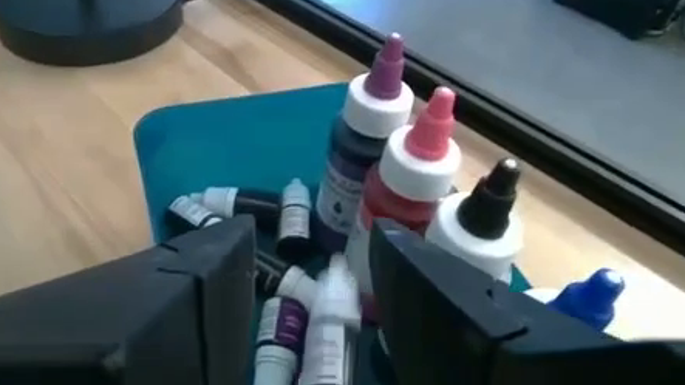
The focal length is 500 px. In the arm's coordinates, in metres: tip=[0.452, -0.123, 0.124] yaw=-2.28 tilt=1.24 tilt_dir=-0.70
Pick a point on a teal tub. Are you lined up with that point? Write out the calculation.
Teal tub: at (215, 136)
Spot straight below the gripper: below the image
Error right in the image ≈ -0.040 m
Error up in the image ≈ 0.132 m
Image right, in the arm's axes = (cos(yaw), sin(yaw)) = (cos(-2.28), sin(-2.28)) = (-0.651, -0.759)
Image up, in the arm's axes = (-sin(yaw), cos(yaw)) = (0.759, -0.651)
Move = error right · image right + error up · image up = -0.040 · (-0.651, -0.759) + 0.132 · (0.759, -0.651) = (0.126, -0.056) m
Goal = tip + move = (0.452, -0.123) + (0.126, -0.056) = (0.578, -0.179) m
Length of the move = √(0.126² + (-0.056)²) = 0.138 m
Lined up (within 0.02 m)? 0.138 ≥ 0.02, so no
